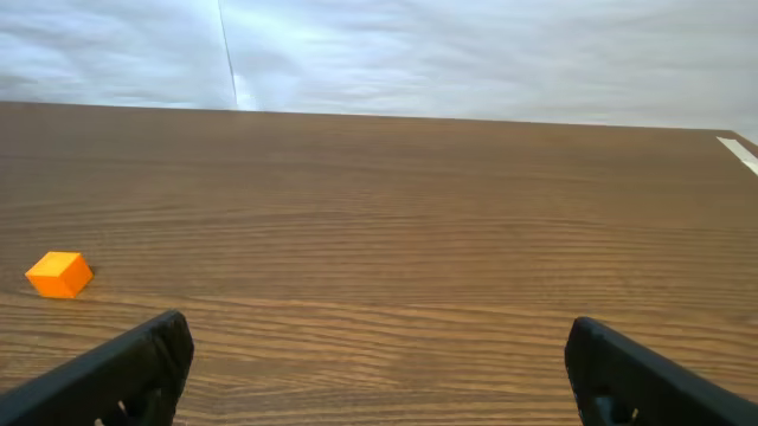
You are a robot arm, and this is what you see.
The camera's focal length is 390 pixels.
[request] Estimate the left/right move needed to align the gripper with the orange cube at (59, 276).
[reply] Just about 25.1cm left.
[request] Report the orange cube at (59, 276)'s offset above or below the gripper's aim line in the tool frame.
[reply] Go 10.9cm down.
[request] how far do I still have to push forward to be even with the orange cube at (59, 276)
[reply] Around 16.4cm to go.
